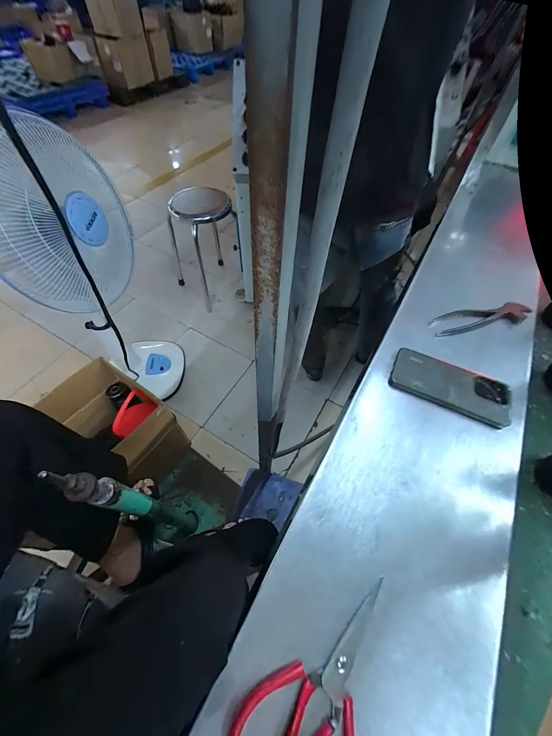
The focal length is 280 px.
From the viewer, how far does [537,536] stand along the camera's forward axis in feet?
1.186

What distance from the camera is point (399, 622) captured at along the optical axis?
0.962 ft

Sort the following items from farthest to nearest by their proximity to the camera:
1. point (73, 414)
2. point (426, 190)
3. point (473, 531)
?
point (73, 414), point (426, 190), point (473, 531)

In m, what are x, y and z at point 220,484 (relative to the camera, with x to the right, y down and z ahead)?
(-0.217, 0.450, 1.102)

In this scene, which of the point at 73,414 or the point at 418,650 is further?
the point at 73,414

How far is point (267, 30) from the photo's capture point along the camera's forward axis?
5.00 inches

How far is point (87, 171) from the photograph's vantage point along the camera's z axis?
79.9 centimetres

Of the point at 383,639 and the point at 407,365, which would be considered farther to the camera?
the point at 407,365

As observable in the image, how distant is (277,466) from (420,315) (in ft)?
2.586

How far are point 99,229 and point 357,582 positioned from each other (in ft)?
2.978

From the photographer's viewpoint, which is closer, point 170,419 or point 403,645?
point 403,645

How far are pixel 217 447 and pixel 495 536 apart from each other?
39.12 inches

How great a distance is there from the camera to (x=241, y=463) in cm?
115.2

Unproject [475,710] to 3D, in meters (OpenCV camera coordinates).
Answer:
(0.181, 0.311, 0.258)

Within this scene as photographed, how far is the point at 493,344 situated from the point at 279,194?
0.494 meters

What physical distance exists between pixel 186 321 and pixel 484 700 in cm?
157.3

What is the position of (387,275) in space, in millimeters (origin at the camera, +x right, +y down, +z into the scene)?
(375, -311, 959)

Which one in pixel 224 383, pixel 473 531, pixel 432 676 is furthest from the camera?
pixel 224 383

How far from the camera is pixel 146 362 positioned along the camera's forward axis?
1.307 metres

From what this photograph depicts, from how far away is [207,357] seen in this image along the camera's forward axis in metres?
1.391

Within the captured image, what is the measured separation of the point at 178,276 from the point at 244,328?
60.0cm

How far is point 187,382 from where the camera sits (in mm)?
1302

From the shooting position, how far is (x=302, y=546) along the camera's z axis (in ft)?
1.077
